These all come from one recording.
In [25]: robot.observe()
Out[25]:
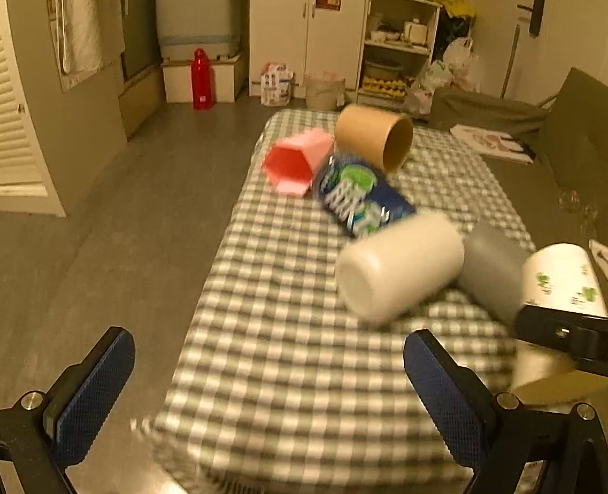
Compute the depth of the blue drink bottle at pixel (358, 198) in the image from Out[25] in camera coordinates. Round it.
around 30 cm
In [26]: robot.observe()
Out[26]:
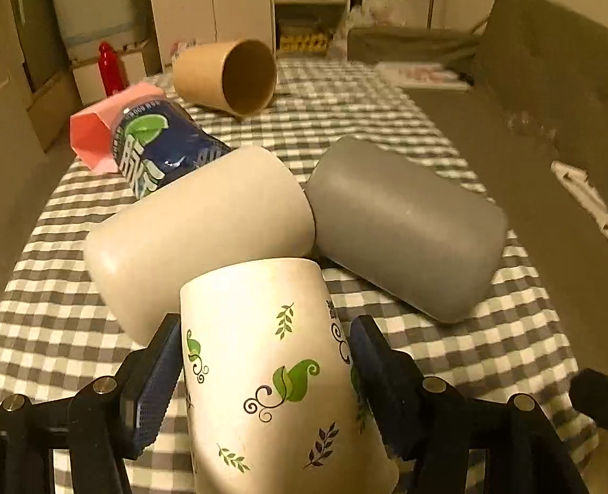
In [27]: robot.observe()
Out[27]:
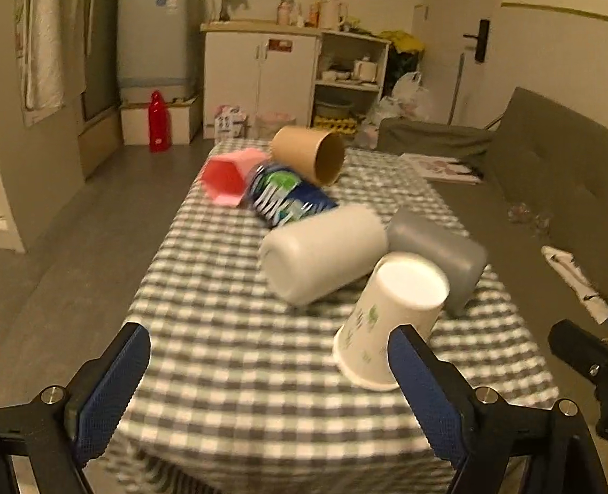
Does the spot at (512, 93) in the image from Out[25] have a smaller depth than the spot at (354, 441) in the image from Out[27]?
no
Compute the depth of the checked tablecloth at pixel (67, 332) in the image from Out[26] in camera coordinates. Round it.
around 16 cm
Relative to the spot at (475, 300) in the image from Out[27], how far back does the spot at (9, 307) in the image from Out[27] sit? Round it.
around 41 cm
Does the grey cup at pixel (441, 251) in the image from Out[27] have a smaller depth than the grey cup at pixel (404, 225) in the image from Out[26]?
no
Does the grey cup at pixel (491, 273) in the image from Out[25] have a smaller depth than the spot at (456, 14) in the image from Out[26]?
yes
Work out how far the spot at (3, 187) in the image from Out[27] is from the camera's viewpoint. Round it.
around 78 cm
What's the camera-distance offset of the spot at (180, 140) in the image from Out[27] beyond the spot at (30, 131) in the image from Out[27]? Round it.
around 106 cm
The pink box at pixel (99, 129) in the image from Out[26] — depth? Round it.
around 24 cm
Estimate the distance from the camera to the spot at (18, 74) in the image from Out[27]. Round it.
around 73 cm
